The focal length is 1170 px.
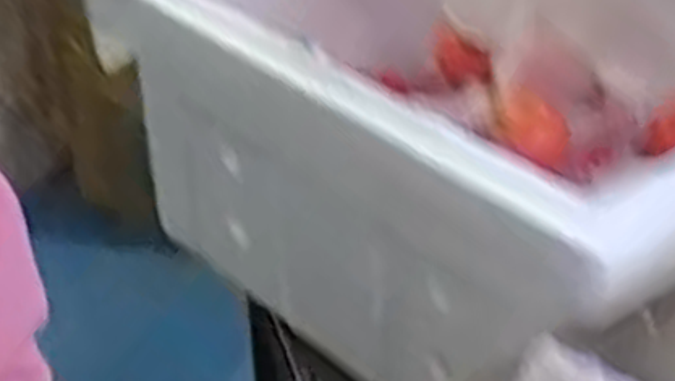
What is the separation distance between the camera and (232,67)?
94.4 cm

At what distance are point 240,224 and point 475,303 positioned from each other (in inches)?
11.73

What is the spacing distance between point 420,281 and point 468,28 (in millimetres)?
372

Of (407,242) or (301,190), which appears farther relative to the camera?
(301,190)

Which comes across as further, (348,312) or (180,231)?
(180,231)

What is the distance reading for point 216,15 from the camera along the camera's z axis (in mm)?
951

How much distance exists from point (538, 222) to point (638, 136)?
1.165 feet

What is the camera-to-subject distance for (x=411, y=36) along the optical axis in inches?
46.27

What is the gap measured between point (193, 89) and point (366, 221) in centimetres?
23.1

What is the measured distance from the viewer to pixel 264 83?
36.05 inches

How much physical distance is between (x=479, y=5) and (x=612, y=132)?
17.8cm

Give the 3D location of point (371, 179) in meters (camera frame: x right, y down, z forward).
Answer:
(0.025, -0.008, 0.846)

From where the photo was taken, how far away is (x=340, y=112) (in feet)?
2.78

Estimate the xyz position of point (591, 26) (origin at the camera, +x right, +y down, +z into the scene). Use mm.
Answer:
(226, -146, 1039)

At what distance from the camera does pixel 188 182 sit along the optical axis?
1.08 meters

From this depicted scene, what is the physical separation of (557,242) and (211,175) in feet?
1.39

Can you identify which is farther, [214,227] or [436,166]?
[214,227]

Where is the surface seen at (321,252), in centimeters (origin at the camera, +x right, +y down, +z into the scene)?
(-1.3, 4.9, 93.8)

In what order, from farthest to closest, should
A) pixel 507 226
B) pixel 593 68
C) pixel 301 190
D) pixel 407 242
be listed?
pixel 593 68
pixel 301 190
pixel 407 242
pixel 507 226

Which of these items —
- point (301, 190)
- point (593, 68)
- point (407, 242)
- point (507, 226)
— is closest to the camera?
point (507, 226)

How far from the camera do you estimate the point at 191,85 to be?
1.02 m

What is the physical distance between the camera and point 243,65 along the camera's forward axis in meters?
0.93

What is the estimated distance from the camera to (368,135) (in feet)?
2.72
